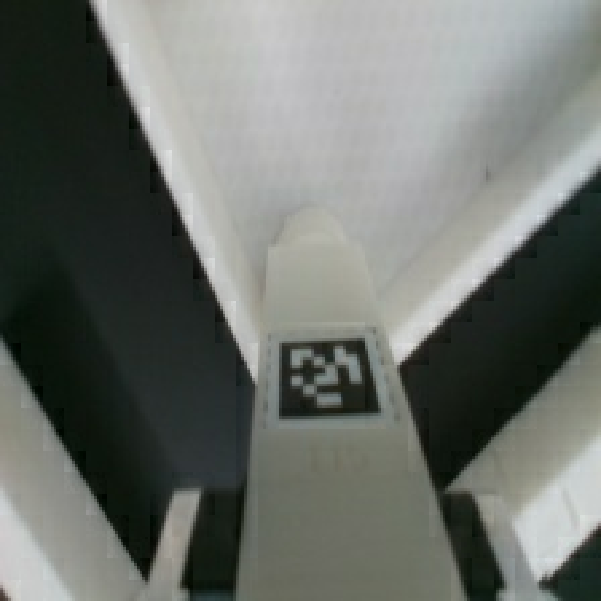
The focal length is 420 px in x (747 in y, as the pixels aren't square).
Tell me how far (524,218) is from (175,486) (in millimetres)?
157

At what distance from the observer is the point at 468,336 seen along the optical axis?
0.180m

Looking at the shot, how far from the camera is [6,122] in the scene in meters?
0.163

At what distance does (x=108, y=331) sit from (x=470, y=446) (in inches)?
6.32

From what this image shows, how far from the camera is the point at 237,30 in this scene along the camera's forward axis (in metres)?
0.157

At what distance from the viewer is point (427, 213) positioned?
17.0cm

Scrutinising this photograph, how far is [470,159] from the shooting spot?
0.543 feet

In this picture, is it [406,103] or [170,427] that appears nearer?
[406,103]

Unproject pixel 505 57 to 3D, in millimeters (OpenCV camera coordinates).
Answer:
(75, -50, 158)

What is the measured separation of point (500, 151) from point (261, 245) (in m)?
0.096

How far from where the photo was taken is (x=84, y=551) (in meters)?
0.181

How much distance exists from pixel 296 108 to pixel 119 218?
7.5 centimetres

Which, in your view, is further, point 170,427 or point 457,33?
point 170,427

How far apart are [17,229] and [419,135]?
0.162 metres

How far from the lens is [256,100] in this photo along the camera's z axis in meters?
0.162

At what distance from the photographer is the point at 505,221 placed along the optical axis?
0.491 feet

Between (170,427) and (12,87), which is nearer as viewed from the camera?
(12,87)

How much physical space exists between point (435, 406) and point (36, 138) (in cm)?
17.5

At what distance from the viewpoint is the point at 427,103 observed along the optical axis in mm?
162

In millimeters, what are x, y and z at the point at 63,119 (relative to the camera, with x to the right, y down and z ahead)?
(-93, -38, 163)

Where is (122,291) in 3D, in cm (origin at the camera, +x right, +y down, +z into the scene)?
(-7.6, -0.1, 17.7)
